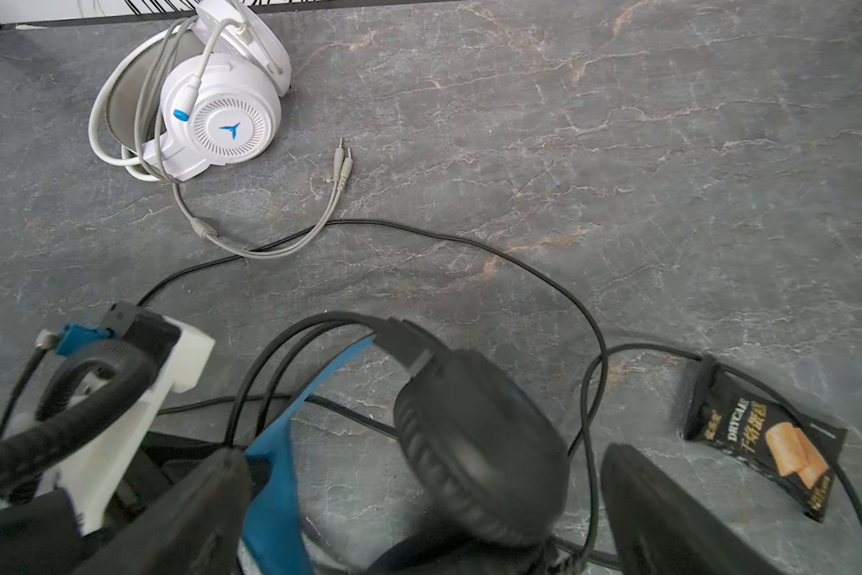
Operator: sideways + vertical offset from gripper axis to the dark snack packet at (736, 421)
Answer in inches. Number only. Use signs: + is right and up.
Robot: 7.7, -4.2
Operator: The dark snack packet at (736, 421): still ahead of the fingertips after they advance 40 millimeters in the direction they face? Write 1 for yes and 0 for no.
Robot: 1
